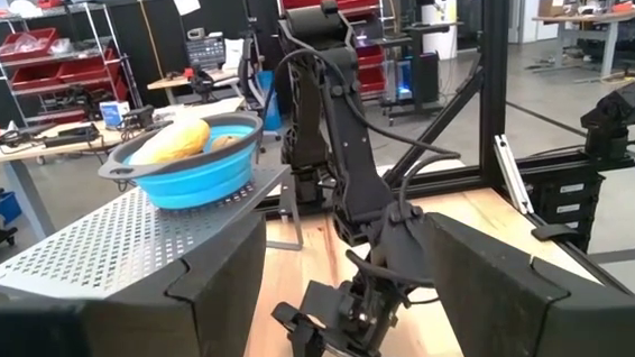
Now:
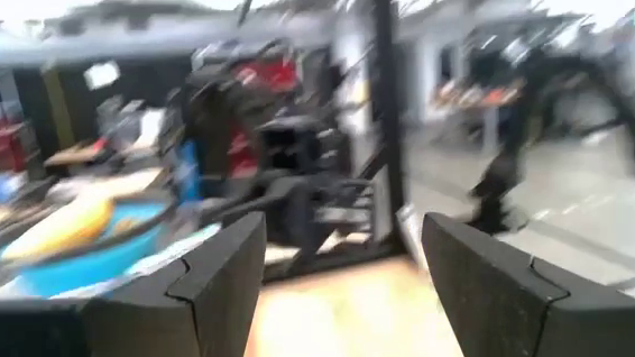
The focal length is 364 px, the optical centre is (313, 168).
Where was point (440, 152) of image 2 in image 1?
[539, 79]
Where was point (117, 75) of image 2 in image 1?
[197, 5]
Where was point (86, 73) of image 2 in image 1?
[171, 4]
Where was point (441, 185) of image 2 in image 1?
[536, 117]
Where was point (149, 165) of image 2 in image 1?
[233, 94]
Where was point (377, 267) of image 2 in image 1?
[463, 197]
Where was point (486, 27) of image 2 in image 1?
out of view
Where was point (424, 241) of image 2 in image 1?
on the gripper
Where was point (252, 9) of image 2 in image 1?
out of view
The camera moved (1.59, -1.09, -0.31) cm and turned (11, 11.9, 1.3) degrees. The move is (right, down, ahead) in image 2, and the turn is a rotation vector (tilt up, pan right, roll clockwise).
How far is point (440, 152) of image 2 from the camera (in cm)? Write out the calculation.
Match in image 1: (539, 79)
Lens distortion: small
Corrected for the turn = (539, 79) rotated by (-11, -11.9, -1.3) degrees = (440, 152)
Shift in x = 440 - 440 = 0 px, too small to triangulate
Depth by eye ≈ 511.4 cm
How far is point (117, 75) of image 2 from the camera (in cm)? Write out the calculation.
Match in image 1: (197, 5)
Lens distortion: small
Corrected for the turn = (197, 5) rotated by (-11, -11.9, -1.3) degrees = (114, 76)
Shift in x = 114 - 117 = -3 px, too small to triangulate
Depth by eye ≈ 385.3 cm
